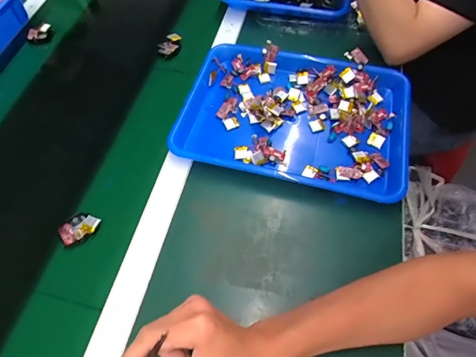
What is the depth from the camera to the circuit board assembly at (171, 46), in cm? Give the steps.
Edge pixels: (181, 35), (161, 56)
Physical size parallel to the image plane ≈ 5.3 cm
Apparent size = √((181 − 161)² + (56 − 35)²) = 29 px
Focal length ≈ 350 px
Distance from the camera = focal length × physical size ÷ apparent size = 350 × 5.3 ÷ 29 = 64.0 cm
